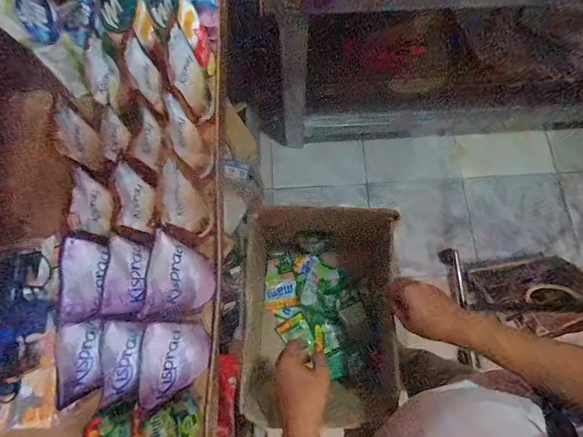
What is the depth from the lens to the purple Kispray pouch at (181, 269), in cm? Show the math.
Edge pixels: (160, 229), (160, 315)
Physical size across the view ≈ 12.8 cm
Size in the image = 315 - 229 = 86 px
Focal length ≈ 350 px
Distance = focal length · physical size / size in the image = 350 · 12.8 / 86 = 52.1 cm
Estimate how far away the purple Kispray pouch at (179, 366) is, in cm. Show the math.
Edge pixels: (151, 323), (151, 410)
Physical size across the view ≈ 12.4 cm
Size in the image = 410 - 323 = 87 px
Distance = focal length · physical size / size in the image = 350 · 12.4 / 87 = 49.9 cm
